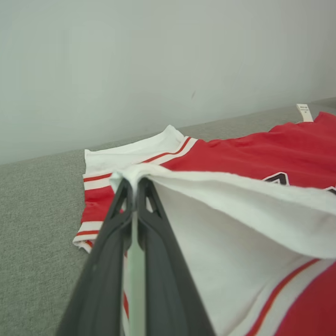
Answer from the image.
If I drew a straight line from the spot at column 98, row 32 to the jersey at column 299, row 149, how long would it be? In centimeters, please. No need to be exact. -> 35 centimeters or so.
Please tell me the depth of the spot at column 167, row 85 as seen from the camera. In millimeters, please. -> I'd estimate 472 millimeters.
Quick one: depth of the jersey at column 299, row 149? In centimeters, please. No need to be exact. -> The camera is 29 centimeters from the jersey at column 299, row 149.
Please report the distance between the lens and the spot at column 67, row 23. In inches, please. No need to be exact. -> It's roughly 13 inches from the lens.
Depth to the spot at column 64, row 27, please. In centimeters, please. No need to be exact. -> Approximately 33 centimeters.
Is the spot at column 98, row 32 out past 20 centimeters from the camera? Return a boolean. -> true
